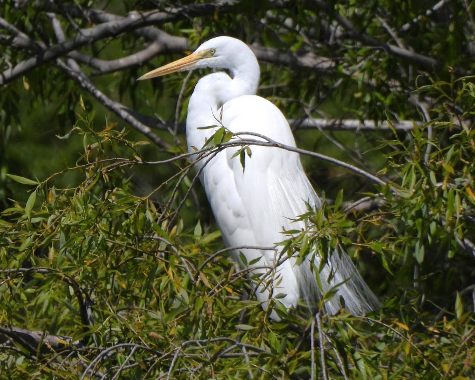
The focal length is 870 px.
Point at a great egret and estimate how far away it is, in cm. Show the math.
Position in the image: (258, 181)
Endpoints: (197, 48), (330, 312)
Size in pixels = √((330 − 197)² + (312 − 48)²) = 296 px
Physical size ≈ 46.0 cm
Distance from the camera = focal length × physical size / size in pixels = 870 × 46.0 / 296 = 135.2 cm
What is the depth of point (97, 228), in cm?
97.6
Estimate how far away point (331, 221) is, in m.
0.919
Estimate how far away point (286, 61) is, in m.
1.562
